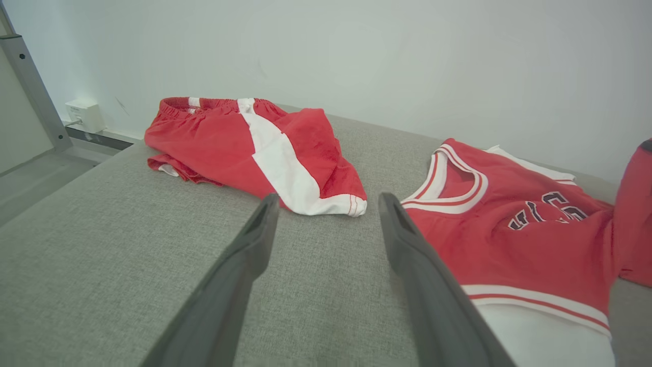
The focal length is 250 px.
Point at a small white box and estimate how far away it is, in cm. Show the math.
Position in the image: (82, 108)
Edges: (82, 99), (89, 132)
Span in pixels = sqrt((89 - 82)^2 + (132 - 99)^2) = 34 px
True span ≈ 10.3 cm
Distance from the camera = focal length * true span / span in pixels = 250 * 10.3 / 34 = 75.7 cm
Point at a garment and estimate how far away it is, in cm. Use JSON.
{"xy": [238, 144], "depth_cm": 26.4}
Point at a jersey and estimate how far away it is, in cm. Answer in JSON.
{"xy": [535, 243], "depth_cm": 20.9}
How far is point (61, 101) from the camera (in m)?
0.757
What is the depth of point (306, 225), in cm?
21.5
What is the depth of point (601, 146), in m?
0.526
